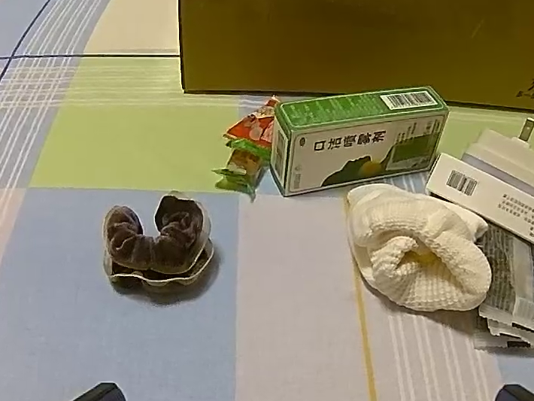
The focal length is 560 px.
the dark scrunchie at pixel (161,245) aperture needed (mm): 60
more distant: the open brown cardboard box at pixel (386,22) or the white cloth at pixel (416,245): open brown cardboard box
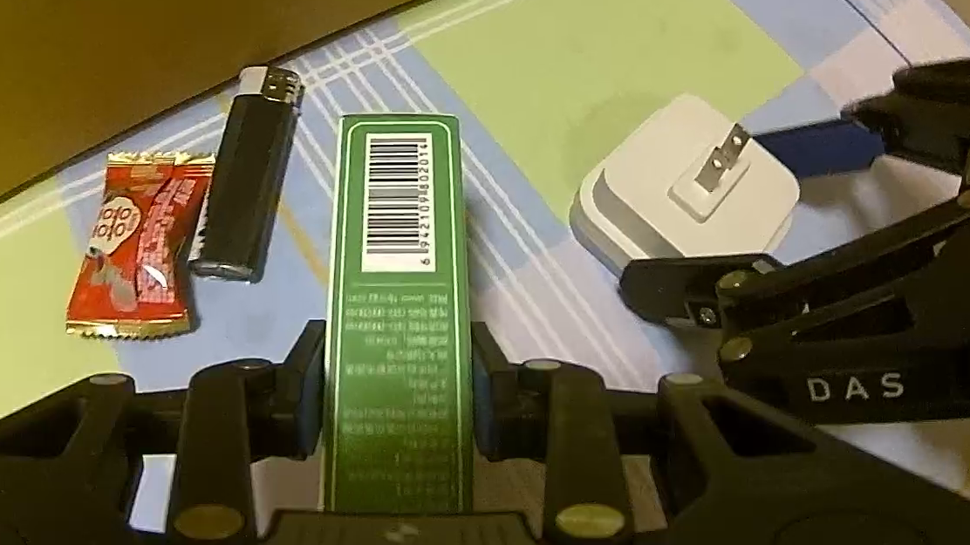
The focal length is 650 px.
the black lighter at pixel (246,187) aperture needed (mm): 24
more distant: the black lighter at pixel (246,187) or the long green box at pixel (399,288): black lighter
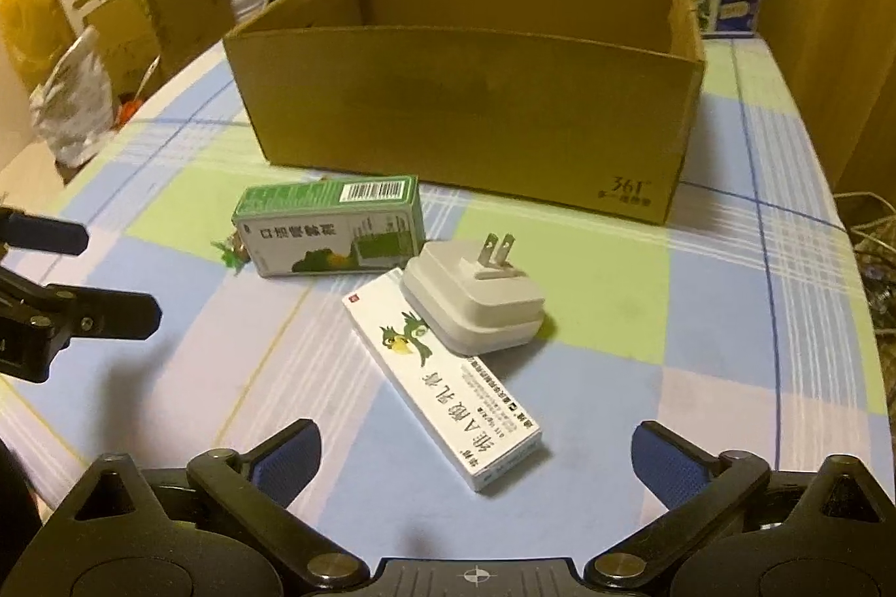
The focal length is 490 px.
more distant: the open brown cardboard box at pixel (471,110) or the white medicine carton at pixel (446,378): open brown cardboard box
